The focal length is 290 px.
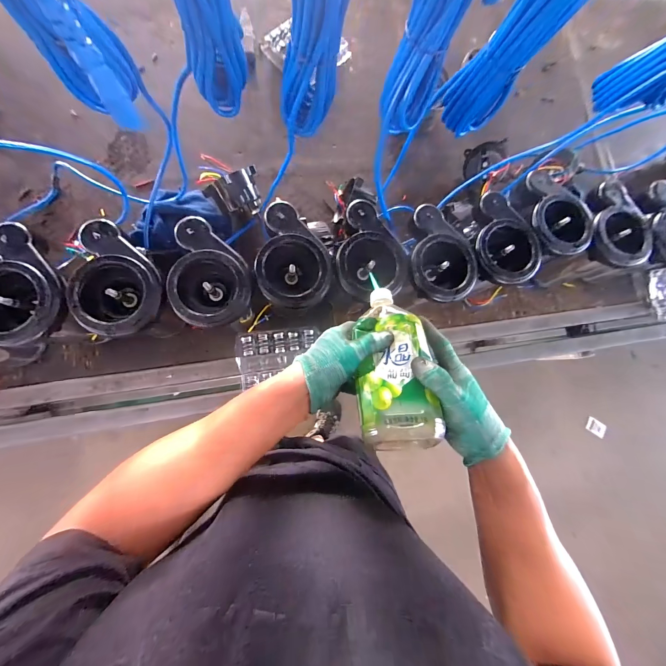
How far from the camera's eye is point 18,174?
0.599m

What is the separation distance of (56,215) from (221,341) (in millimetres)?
410

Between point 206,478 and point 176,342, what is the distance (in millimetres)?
430

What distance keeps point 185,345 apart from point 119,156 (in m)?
0.419

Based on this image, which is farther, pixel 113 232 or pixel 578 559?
pixel 578 559

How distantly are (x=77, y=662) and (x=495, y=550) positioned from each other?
1.195ft

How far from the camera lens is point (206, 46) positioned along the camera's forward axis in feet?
0.932

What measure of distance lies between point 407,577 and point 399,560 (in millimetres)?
18

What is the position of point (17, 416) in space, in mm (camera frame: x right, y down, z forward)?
(-1029, 271, 958)

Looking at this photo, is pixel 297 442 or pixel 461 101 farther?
pixel 297 442

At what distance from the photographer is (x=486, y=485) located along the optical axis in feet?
1.104

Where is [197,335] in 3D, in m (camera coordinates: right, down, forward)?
(-0.310, 0.005, 0.674)

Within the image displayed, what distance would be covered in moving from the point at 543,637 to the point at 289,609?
0.273 metres

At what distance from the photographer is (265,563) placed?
0.735 ft

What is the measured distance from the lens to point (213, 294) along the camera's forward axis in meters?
0.476

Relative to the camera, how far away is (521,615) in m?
0.296

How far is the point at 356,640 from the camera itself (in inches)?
7.15

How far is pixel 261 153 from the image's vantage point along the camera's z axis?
0.659m

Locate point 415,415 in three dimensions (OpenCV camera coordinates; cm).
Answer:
(8.7, 8.7, 31.0)

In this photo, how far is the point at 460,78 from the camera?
35.5 cm

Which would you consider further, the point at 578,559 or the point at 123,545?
the point at 578,559

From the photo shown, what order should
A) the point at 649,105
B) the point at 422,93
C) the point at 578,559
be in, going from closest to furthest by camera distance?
the point at 422,93
the point at 649,105
the point at 578,559

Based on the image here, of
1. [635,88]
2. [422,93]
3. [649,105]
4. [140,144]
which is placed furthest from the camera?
[140,144]
